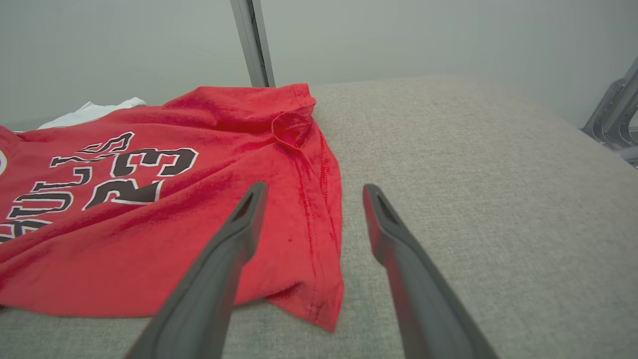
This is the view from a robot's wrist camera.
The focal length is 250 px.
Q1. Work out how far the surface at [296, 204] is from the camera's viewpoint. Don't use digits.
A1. Eighteen centimetres

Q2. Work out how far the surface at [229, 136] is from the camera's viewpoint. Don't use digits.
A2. Twenty-four centimetres

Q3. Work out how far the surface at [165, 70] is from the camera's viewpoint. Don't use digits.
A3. Sixty-four centimetres

